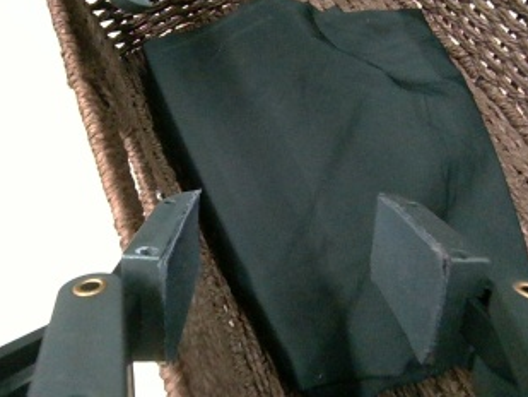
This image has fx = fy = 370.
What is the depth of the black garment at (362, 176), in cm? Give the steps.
Physical size: about 17.9 cm
Opposite edges: (217, 238), (482, 127)
Size in the image = sqrt((482 - 217)^2 + (238 - 127)^2) = 287 px
Distance from the camera = focal length * physical size / size in the image = 370 * 17.9 / 287 = 23.1 cm
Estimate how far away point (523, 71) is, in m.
0.245
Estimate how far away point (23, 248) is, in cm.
27.8
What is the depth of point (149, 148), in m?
0.235
